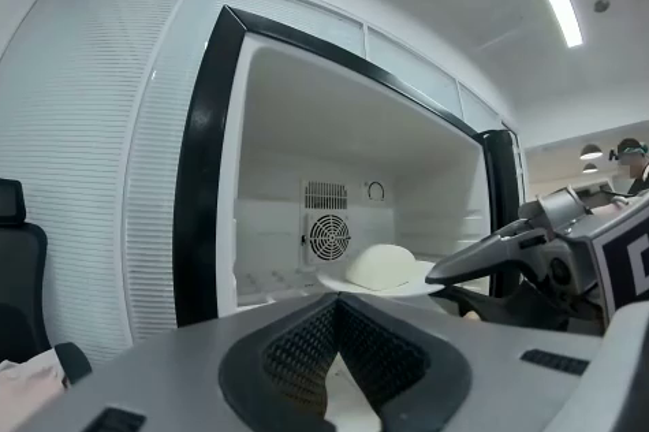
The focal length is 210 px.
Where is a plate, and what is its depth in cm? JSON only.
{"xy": [417, 282], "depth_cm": 17.4}
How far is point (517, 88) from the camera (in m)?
2.46
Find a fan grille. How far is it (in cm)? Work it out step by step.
Location: (327, 237)
Opposite edges: (329, 213), (329, 260)
Size in the image = 260 - 213 = 47 px
True size ≈ 8.1 cm
Distance = focal length * true size / size in the image = 210 * 8.1 / 47 = 36.2 cm
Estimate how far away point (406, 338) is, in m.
0.06
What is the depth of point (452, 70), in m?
1.63
